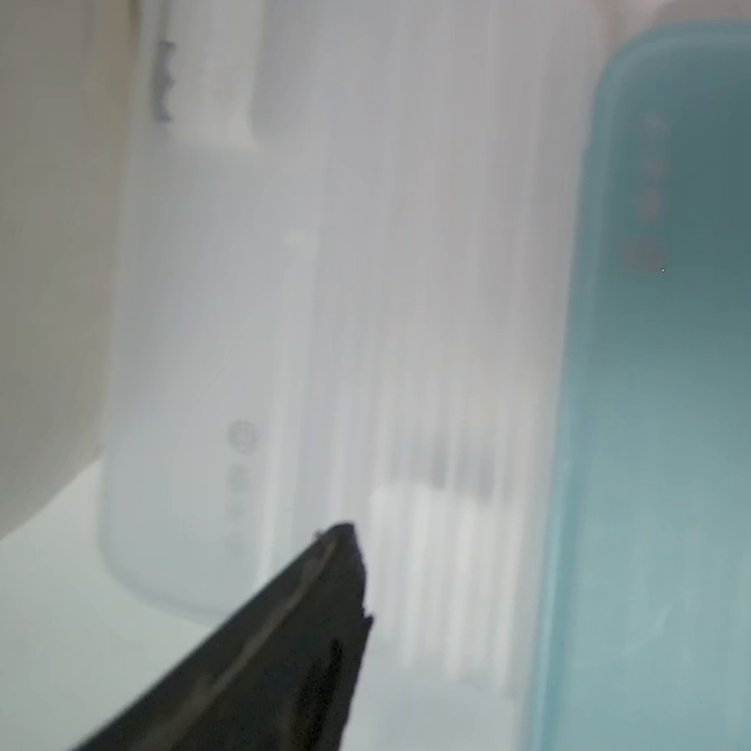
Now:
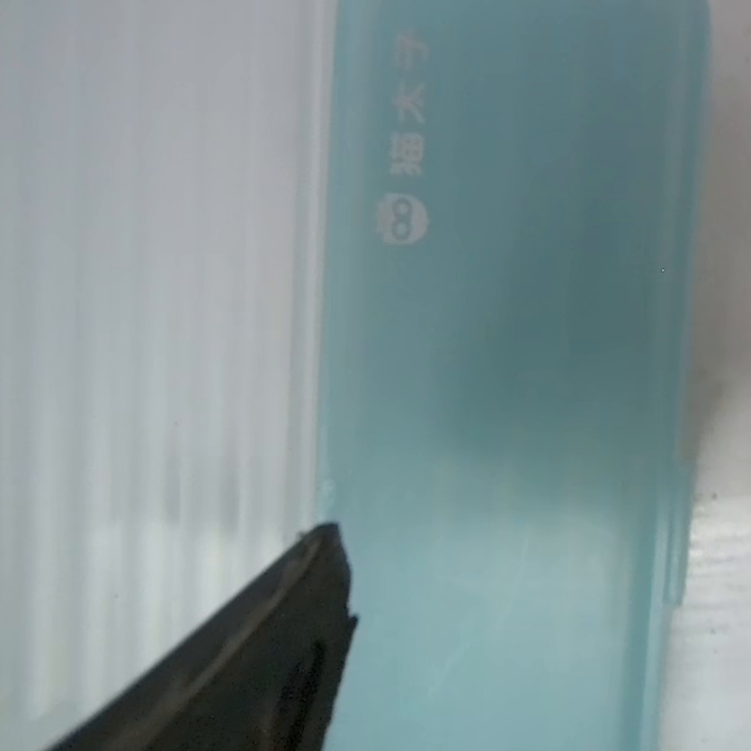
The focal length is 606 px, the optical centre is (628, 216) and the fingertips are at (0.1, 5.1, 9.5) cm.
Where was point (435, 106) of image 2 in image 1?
[668, 170]
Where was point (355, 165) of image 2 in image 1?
[602, 215]
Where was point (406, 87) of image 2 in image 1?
[647, 155]
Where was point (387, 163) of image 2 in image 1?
[627, 213]
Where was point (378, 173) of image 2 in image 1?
[619, 221]
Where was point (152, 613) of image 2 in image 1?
[417, 563]
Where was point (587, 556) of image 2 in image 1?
out of view
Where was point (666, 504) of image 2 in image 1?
out of view
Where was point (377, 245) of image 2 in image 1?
[615, 277]
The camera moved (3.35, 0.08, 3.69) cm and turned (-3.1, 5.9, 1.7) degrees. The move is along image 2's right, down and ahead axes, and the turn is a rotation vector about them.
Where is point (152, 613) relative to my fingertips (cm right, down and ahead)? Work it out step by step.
Same point in image 1: (417, 563)
Lens distortion: small
Corrected for the turn = (417, 563) rotated by (3.1, -5.9, -1.7) degrees = (362, 541)
Shift in x = 362 - 152 = 210 px
Pixels from centre = 362 - 628 = -266 px
Depth = (focal length * move right - pixels from centre * move ahead) / shift = (606 * 3.35 - (-266) * 3.69) / 210 = (2030.1 - (-981.54)) / 210 = 3011.64 / 210 = 14.3 cm
Right of the camera: about -11.3 cm
Down from the camera: about 8.8 cm
Offset = (right, down, depth) - fingertips = (-11.3, 8.8, 14.3) - (0.1, 5.1, 9.5) = (-11.4, 3.7, 4.8) cm
Between the fingers? no
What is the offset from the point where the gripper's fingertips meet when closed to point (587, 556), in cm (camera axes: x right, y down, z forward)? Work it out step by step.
Same point in image 1: out of view, so can't triangulate
Estimated depth: about 11.8 cm
Right of the camera: about -0.8 cm
Down from the camera: about 6.2 cm
Offset = (right, down, depth) - fingertips = (-0.8, 6.2, 11.8) - (0.1, 5.1, 9.5) = (-0.9, 1.1, 2.3) cm
Between the fingers? no
